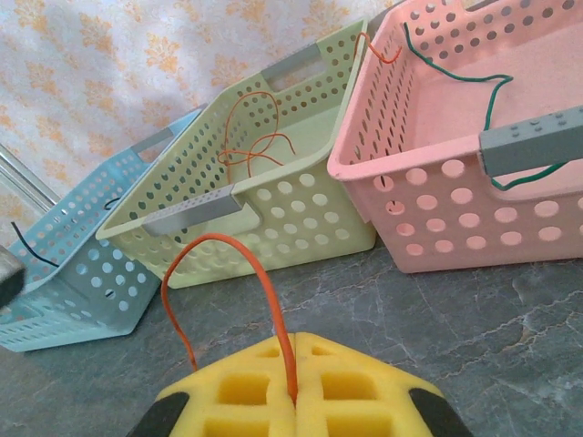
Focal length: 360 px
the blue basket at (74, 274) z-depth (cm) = 26.2
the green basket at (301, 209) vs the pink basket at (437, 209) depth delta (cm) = 5.4
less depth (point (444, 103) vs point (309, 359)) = point (309, 359)
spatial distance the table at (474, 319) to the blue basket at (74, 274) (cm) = 26.6
